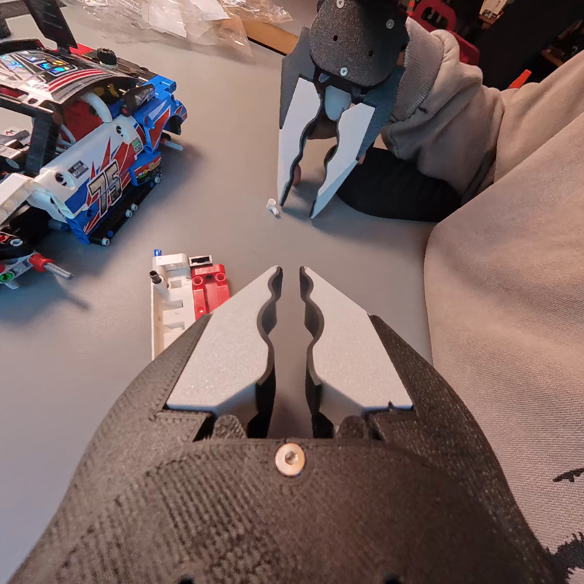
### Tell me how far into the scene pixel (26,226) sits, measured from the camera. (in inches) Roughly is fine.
6 inches

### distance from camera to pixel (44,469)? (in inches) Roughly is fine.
4 inches

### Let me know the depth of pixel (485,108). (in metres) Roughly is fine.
0.27 metres

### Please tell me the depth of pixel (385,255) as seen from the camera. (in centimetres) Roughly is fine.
26 centimetres

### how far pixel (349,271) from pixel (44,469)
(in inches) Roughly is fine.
9 inches

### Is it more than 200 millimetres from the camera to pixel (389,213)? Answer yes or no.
Yes

